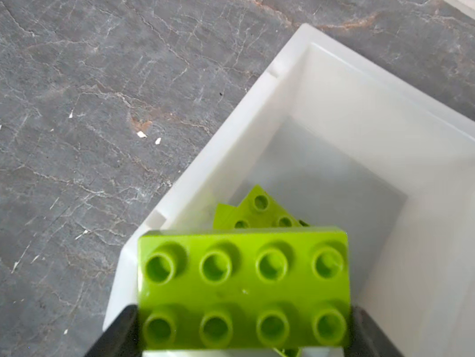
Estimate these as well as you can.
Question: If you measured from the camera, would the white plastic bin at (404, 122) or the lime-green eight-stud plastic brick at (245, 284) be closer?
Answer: lime-green eight-stud plastic brick

